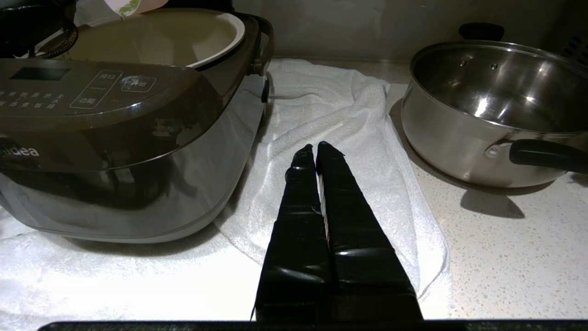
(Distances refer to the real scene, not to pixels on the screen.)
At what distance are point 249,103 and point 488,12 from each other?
1.603 ft

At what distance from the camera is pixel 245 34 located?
1.213ft

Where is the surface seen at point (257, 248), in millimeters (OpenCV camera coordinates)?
(-42, 91, 335)

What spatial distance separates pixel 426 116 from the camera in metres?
0.399

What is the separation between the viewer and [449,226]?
0.376 meters

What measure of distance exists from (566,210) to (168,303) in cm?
51.5

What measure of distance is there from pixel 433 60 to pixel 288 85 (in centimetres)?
25.3

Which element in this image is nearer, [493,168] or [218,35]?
[493,168]

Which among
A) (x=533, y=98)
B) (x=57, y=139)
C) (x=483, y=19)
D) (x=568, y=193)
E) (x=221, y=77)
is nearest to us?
(x=57, y=139)

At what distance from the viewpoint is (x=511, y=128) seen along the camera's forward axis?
33.2cm

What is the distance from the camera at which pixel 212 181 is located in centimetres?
29.3

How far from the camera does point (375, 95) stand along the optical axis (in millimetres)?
502

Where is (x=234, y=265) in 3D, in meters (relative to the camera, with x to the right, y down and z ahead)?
(-0.065, 0.107, 0.326)

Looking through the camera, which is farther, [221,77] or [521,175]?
[521,175]

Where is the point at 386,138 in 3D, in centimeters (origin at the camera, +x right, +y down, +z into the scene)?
(14.9, -4.9, 47.4)

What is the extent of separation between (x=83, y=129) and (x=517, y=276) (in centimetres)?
44.7

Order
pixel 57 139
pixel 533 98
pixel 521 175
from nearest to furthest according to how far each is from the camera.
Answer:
1. pixel 57 139
2. pixel 521 175
3. pixel 533 98

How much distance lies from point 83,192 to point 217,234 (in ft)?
0.486

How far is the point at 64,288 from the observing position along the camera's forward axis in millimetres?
310

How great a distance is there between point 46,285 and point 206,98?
0.272 m

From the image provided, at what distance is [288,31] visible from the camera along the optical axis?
60.4 cm

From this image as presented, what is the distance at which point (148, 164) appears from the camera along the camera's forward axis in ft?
0.757

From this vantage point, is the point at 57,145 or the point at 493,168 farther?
the point at 493,168
